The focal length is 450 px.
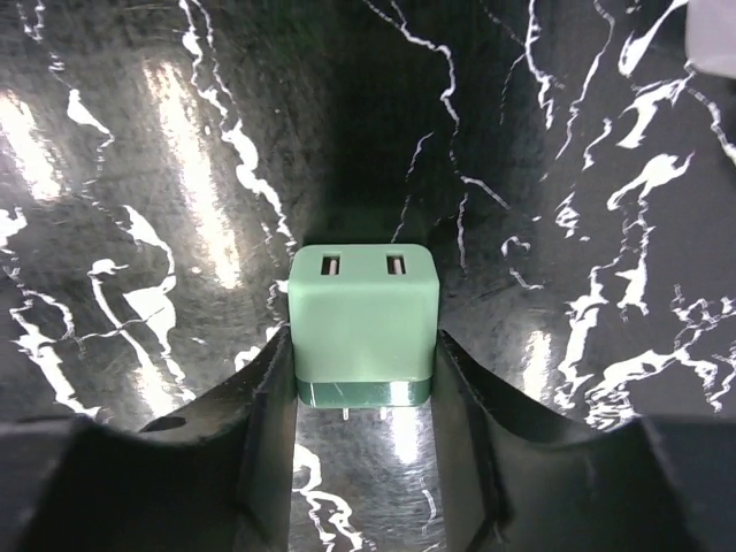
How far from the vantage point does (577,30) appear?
0.347 feet

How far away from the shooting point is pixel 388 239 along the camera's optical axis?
136 mm

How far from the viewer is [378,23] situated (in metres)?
0.104

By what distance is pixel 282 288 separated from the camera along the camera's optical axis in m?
0.144

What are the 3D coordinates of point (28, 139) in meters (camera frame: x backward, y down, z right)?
(-0.117, -0.037, -0.090)

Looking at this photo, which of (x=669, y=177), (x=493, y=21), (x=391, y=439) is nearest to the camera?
(x=493, y=21)

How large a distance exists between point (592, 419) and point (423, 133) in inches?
5.47

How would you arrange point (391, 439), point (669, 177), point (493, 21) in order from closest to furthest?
point (493, 21) < point (669, 177) < point (391, 439)

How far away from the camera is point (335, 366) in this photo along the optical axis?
12.3 centimetres

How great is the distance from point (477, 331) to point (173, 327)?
104 mm

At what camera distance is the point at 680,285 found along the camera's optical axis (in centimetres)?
14.8

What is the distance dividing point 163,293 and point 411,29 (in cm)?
10.7

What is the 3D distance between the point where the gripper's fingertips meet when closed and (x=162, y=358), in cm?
7.4

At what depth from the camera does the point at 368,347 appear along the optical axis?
0.120 m

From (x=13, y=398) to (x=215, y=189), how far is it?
0.124m

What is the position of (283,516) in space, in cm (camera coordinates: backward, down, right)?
(-11.0, 5.8, -2.2)

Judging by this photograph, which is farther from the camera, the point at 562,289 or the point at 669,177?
the point at 562,289

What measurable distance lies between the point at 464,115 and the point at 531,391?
0.360 feet

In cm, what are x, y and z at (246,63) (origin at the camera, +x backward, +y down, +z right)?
(-10.8, -5.3, -3.0)

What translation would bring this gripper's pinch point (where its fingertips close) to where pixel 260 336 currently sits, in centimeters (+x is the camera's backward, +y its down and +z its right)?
(-0.6, 0.0, -3.7)

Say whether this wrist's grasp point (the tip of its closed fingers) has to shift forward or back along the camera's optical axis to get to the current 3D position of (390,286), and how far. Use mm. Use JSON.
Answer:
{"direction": "back", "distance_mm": 34}

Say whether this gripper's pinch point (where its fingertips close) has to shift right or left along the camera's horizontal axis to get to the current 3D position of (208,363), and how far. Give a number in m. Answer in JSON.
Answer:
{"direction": "left", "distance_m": 0.057}

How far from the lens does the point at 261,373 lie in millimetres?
104

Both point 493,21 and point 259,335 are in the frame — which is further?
point 259,335

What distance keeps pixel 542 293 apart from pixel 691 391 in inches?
3.37

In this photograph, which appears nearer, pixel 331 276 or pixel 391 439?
pixel 331 276

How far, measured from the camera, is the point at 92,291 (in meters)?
0.143
